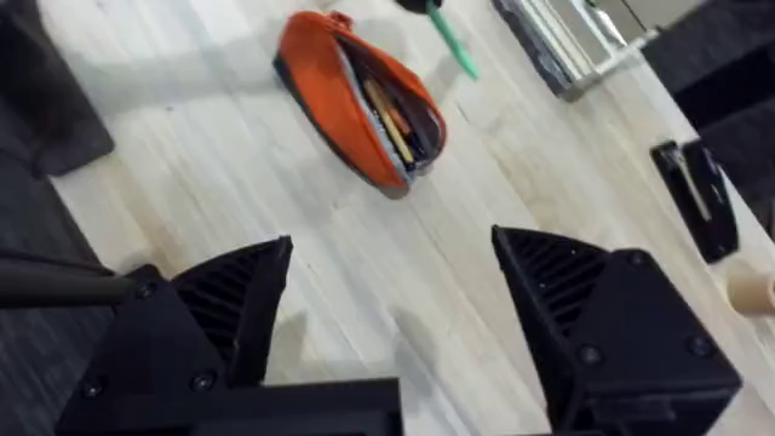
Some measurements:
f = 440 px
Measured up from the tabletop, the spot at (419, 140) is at 51 mm.
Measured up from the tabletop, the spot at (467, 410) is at 0 mm.
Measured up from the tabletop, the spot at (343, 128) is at 56 mm.
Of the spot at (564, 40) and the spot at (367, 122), the spot at (564, 40) is lower.
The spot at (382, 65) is 103 mm above the tabletop.
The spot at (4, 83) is 16 mm above the tabletop.
